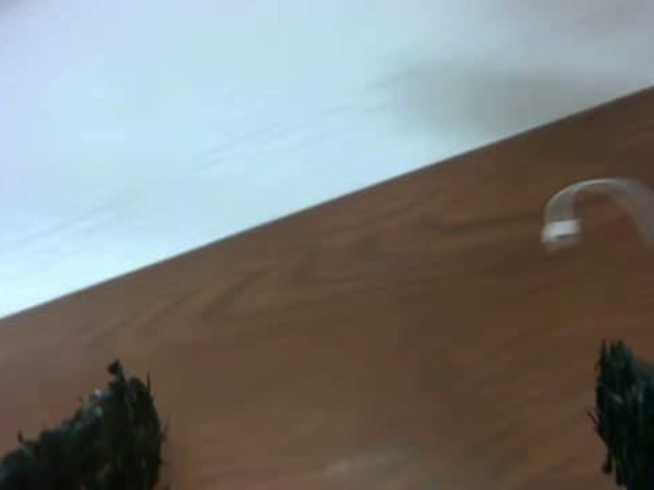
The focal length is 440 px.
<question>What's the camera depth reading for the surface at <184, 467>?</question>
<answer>roughly 525 millimetres</answer>
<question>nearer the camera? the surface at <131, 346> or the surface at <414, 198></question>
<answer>the surface at <414, 198></answer>
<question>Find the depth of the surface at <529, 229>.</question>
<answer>roughly 454 millimetres</answer>
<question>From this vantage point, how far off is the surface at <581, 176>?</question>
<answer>roughly 451 millimetres</answer>
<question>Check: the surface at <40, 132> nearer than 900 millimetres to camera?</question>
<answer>yes</answer>
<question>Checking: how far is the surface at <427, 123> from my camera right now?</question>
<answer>roughly 470 millimetres</answer>
